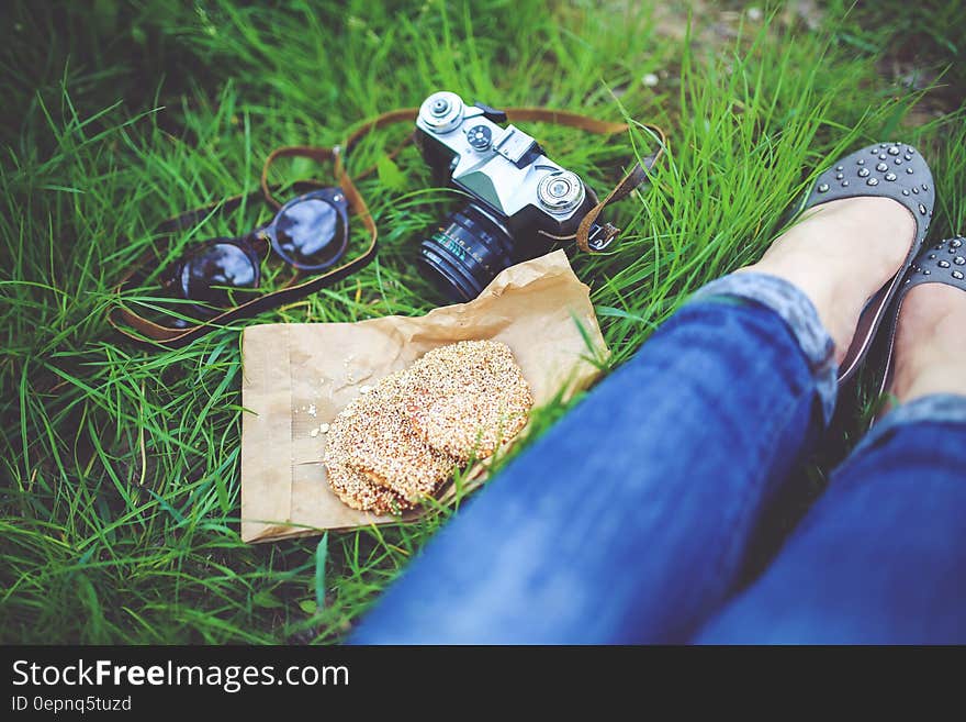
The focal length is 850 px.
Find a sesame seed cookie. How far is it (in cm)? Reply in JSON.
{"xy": [386, 443], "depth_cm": 52.9}
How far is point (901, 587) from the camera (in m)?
0.363
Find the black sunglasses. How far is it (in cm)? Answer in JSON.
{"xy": [240, 256], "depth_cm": 60.5}
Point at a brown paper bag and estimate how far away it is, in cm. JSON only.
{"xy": [373, 353], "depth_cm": 56.8}
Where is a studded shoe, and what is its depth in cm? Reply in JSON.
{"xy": [880, 182], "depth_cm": 57.4}
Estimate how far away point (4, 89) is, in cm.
63.7
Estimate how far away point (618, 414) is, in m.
0.407
